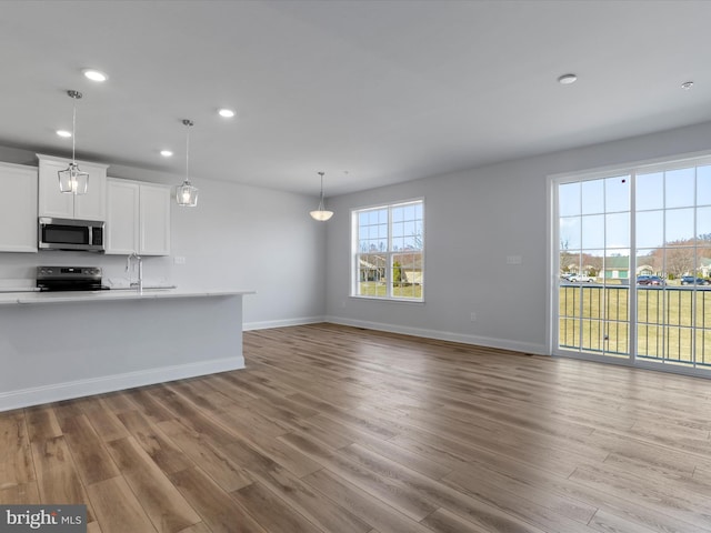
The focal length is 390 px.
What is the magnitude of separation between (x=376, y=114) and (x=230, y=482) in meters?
3.34

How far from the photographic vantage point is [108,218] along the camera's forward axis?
5250 mm

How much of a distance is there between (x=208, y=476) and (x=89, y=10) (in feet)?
9.12

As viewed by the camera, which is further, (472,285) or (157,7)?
(472,285)

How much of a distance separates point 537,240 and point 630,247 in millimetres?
1034

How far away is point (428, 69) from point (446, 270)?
374 cm

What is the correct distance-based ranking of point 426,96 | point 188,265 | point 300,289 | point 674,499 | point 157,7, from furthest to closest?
1. point 300,289
2. point 188,265
3. point 426,96
4. point 157,7
5. point 674,499

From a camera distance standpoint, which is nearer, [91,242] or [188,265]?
[91,242]

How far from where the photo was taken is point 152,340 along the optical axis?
12.4 feet

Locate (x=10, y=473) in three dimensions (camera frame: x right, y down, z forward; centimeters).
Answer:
(-187, 112, 209)

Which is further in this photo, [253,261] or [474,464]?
[253,261]

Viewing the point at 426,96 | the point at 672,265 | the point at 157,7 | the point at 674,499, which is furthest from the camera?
the point at 672,265

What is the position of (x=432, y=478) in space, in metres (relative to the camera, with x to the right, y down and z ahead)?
(0.41, 1.13, 2.06)

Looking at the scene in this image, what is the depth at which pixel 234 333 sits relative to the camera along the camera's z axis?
4.38 m

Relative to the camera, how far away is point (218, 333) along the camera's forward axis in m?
4.24

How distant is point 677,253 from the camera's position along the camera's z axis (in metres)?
4.31

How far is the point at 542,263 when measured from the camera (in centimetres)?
516

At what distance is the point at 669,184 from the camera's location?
4.38 meters

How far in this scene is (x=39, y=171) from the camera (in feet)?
15.5

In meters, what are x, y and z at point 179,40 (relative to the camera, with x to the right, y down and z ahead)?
(-1.18, -1.52, 2.60)

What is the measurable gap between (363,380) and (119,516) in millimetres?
2428

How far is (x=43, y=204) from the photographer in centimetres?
476

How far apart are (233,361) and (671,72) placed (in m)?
4.80
